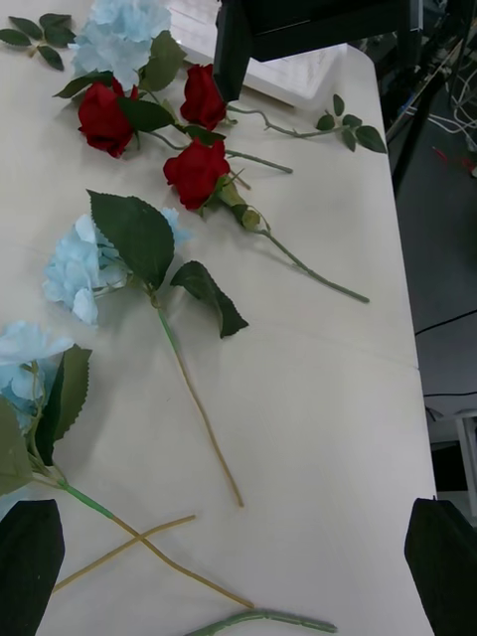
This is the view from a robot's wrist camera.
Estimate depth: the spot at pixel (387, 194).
around 66.3 centimetres

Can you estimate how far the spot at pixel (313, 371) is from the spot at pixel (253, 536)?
around 17.8 centimetres

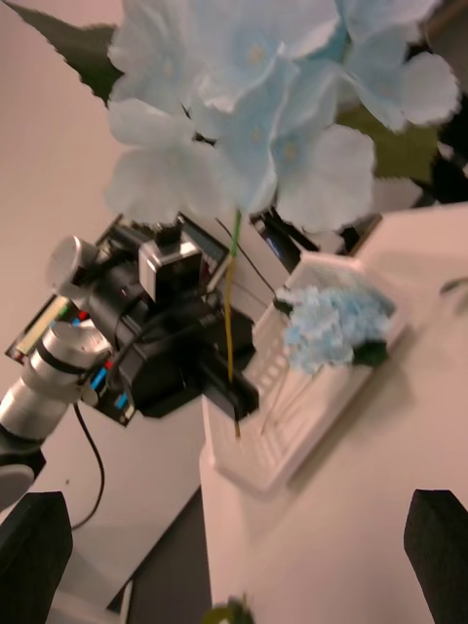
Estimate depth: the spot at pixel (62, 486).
around 263.3 centimetres

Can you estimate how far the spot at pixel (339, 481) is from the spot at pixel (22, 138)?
around 230.8 centimetres

